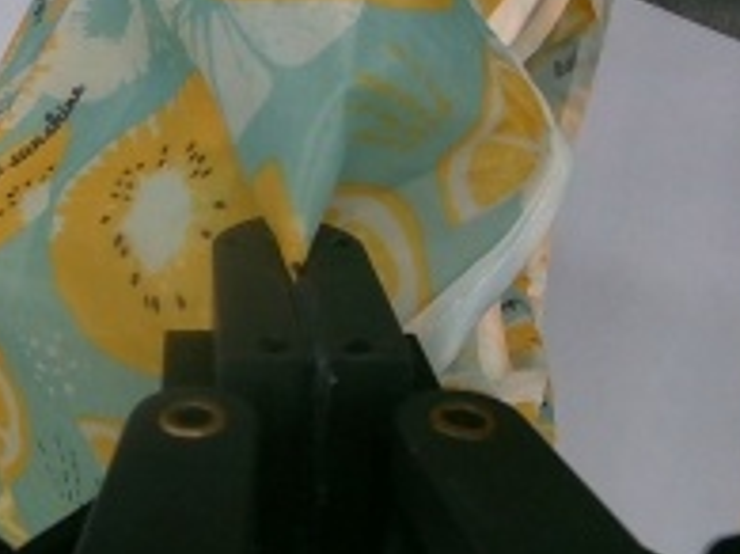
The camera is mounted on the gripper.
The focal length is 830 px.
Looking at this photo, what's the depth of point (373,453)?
8.1 cm

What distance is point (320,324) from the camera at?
8.5 cm

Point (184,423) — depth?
7.1 cm

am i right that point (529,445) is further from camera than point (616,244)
nope

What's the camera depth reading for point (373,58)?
9.8 cm

